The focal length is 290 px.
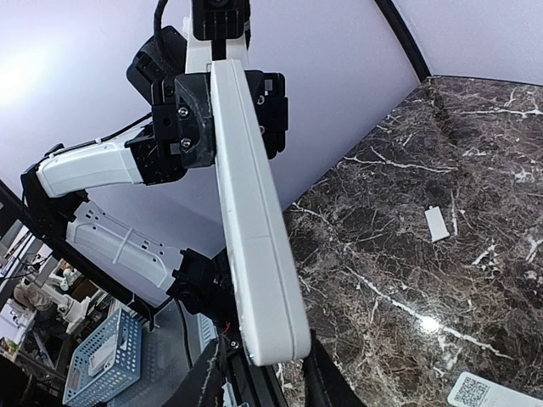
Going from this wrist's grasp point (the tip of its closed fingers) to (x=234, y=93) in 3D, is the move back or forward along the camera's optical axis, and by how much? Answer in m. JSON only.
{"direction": "forward", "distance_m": 0.022}

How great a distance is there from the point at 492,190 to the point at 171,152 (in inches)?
16.47

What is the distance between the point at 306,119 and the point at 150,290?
0.580 m

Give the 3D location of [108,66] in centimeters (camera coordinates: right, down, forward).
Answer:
(-31.8, -28.2, 49.3)

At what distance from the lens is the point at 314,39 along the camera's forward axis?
58.7 cm

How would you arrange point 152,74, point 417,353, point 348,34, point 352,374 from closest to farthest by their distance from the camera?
point 152,74
point 417,353
point 352,374
point 348,34

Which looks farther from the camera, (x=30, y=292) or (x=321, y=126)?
(x=30, y=292)

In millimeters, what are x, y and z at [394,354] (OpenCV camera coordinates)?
(154, 176, 286)

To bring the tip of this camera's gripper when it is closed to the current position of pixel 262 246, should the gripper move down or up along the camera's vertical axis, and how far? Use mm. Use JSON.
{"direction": "up", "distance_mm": 40}

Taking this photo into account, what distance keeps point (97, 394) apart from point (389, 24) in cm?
120.9

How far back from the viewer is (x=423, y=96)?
1.968 ft

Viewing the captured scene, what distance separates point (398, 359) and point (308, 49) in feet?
2.029

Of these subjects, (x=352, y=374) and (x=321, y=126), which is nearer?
(x=352, y=374)

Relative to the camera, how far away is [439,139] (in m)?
0.472

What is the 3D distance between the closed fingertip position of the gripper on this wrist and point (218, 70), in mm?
121

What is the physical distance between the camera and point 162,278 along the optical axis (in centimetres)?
43.5

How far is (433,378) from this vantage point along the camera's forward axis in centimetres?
23.4

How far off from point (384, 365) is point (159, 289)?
59.6cm

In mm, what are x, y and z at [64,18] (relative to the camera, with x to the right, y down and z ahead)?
(-415, -388, 422)

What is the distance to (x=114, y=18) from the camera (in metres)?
0.458

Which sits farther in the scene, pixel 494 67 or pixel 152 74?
pixel 494 67

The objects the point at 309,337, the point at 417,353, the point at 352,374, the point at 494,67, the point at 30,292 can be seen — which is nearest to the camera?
the point at 309,337

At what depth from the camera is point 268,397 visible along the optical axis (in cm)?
34.8

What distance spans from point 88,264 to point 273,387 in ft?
1.731

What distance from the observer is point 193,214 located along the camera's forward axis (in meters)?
0.666

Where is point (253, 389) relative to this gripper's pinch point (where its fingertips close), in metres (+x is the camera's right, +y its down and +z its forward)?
(-0.015, 0.224, 0.279)

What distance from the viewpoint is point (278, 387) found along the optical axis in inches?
13.78
